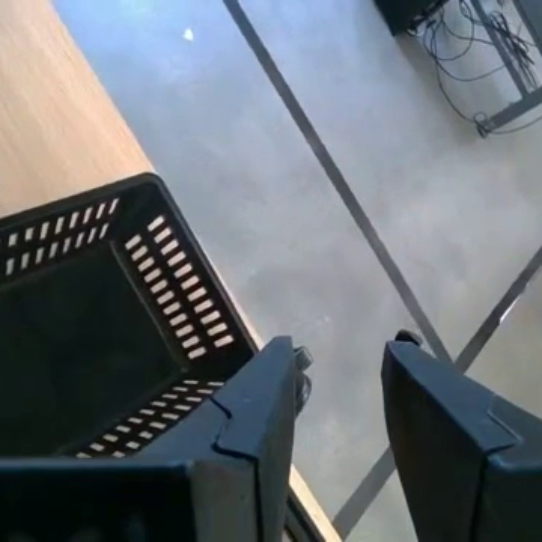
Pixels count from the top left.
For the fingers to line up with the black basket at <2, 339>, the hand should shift 147 millimetres left.
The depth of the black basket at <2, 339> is 225 millimetres.
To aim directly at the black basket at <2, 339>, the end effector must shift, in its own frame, down.
